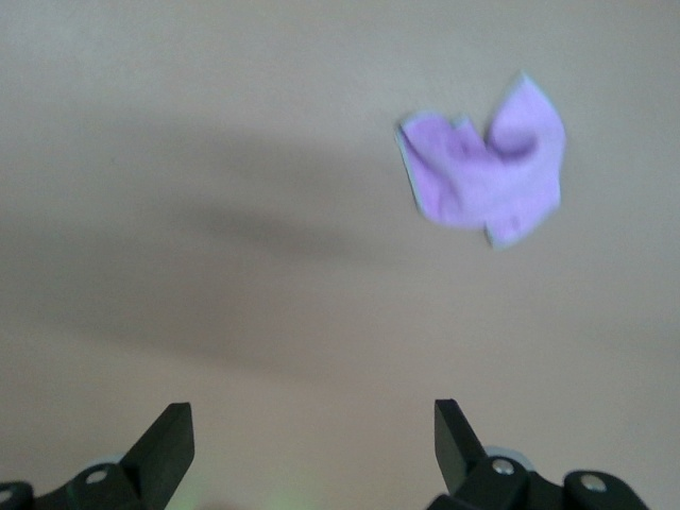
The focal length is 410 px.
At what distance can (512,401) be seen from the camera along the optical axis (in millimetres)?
544

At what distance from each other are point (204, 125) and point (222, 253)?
0.152m

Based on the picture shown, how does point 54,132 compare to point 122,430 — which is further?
point 122,430

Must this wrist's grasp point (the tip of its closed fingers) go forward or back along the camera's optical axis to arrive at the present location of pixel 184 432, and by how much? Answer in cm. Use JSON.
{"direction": "back", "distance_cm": 2.2}

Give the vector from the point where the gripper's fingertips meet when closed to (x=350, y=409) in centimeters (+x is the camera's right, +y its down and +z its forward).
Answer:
(2.1, 15.1, 40.1)

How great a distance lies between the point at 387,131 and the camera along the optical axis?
458 mm

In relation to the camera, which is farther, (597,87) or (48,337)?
(48,337)

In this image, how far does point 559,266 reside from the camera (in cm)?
48.8

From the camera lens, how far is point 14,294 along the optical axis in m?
0.544

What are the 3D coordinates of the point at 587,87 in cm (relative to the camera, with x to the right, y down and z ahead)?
(25.9, -17.9, 43.2)

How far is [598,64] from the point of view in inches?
16.73

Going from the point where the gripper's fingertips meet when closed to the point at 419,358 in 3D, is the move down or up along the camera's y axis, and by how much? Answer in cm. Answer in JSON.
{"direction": "down", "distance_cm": 7.3}

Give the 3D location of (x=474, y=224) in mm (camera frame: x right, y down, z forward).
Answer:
(154, -37, 480)

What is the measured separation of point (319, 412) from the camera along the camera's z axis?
56.8cm

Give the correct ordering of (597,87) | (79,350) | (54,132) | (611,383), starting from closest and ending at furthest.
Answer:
(597,87), (54,132), (611,383), (79,350)

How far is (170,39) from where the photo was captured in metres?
0.443

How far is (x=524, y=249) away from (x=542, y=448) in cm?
29.2

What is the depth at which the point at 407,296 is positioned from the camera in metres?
0.512

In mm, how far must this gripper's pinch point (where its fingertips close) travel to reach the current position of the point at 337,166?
349

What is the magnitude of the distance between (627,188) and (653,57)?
0.134 metres

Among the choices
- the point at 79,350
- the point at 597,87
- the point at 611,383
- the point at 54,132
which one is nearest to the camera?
the point at 597,87

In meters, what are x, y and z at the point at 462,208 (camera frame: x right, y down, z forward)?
(0.138, -0.055, 0.473)

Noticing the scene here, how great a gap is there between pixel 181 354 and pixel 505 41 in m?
0.543

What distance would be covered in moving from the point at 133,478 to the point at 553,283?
1.624 ft

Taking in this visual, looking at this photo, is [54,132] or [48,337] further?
[48,337]

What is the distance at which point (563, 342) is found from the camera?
1.693 ft

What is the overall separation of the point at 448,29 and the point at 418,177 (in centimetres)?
15.6
